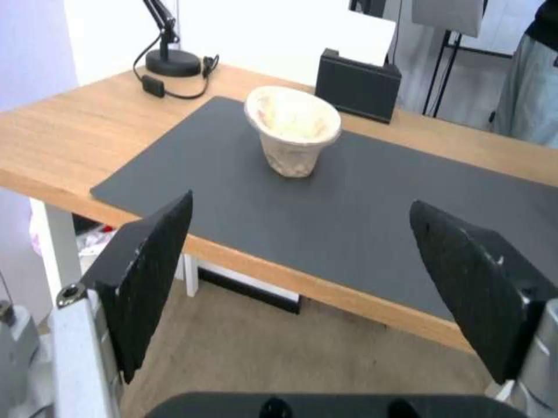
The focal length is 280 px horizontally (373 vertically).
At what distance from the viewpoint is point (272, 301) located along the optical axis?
1.520 meters

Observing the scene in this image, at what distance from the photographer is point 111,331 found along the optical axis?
76 mm

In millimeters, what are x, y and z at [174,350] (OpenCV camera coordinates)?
(-463, 464, 1257)

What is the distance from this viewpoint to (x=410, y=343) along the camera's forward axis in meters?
1.476

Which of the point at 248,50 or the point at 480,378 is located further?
the point at 480,378

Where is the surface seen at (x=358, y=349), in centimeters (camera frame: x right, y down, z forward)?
(40.5, 52.0, 141.7)

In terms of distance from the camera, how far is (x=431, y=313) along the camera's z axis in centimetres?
31.6

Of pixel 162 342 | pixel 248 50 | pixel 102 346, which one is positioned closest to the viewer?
pixel 102 346

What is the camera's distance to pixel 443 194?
1.657 feet

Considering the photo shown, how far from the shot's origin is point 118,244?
8.9 centimetres

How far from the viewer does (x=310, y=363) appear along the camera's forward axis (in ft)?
4.362

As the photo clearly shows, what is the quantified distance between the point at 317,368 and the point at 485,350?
133.7cm

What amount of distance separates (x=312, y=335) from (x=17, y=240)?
3.932 ft

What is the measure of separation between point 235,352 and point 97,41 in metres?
1.091

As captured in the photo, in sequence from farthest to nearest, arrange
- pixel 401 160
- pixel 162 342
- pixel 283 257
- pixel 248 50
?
1. pixel 162 342
2. pixel 248 50
3. pixel 401 160
4. pixel 283 257

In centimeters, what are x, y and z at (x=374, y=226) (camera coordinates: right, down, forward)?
(14.0, 1.5, 41.2)

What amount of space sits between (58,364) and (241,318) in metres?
1.429

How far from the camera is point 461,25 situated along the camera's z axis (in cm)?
163.1

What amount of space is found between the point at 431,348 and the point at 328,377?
597 millimetres

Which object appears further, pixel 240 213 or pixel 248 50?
pixel 248 50

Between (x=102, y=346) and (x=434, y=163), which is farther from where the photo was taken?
(x=434, y=163)

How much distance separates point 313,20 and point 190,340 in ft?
3.651

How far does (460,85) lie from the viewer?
272.3 centimetres
